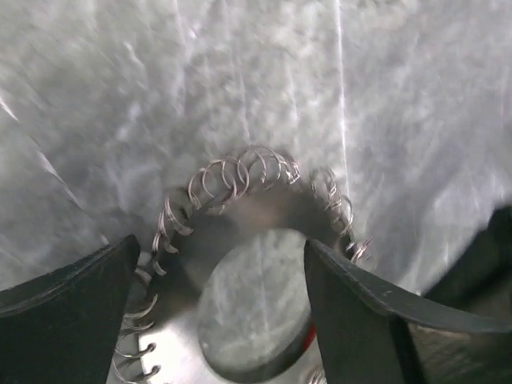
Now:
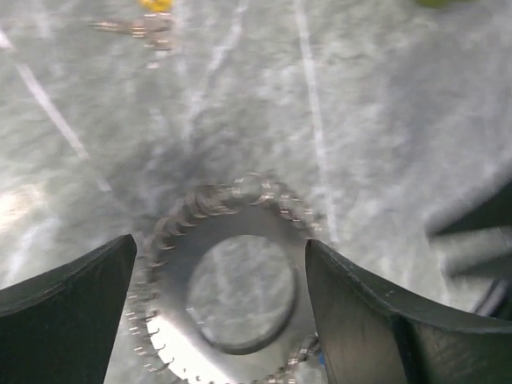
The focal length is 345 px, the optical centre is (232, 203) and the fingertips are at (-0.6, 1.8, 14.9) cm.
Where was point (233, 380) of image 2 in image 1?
out of view
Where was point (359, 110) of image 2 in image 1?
[386, 72]
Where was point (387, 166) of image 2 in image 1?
[409, 145]
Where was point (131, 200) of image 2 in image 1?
[91, 187]
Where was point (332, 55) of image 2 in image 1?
out of view
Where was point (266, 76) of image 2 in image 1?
[287, 12]
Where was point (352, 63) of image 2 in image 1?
[384, 9]
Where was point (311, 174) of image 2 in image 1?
[332, 153]
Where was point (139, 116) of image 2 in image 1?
[104, 53]
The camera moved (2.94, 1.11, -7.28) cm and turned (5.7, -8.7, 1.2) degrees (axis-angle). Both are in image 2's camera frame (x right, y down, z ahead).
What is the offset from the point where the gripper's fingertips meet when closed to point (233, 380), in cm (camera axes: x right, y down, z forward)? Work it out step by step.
In image 1: out of view, so can't triangulate
Depth: about 25.4 cm
Right of the camera: about 0.1 cm
Down from the camera: about 13.2 cm
From the fingertips = (right, down, depth) - fingertips = (0.1, 13.2, 25.4) - (-0.6, 1.8, 14.9) = (0.7, 11.4, 10.5) cm
Would the fingertips close on that exact spot? no
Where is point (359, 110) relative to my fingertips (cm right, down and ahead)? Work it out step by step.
In image 1: (386, 72)
Lens distortion: small
With the camera's turn undone = (386, 72) rotated by (-5.7, 8.7, -1.2) degrees = (445, 97)
Shift in x = 445 - 359 = 86 px
Pixels from centre = 445 - 232 = 213 px
Depth = (focal length * move right - pixels from centre * move ahead) / shift = (345 * 2.94 - 213 * (-7.28)) / 86 = (1014.3 - (-1550.64)) / 86 = 2564.94 / 86 = 29.8 cm
Right of the camera: about 11.1 cm
Down from the camera: about -8.2 cm
From the fingertips = (right, down, depth) - fingertips = (11.1, -8.2, 29.8) - (-0.6, 1.8, 14.9) = (11.7, -10.0, 14.9) cm
Would the fingertips close on that exact spot? no
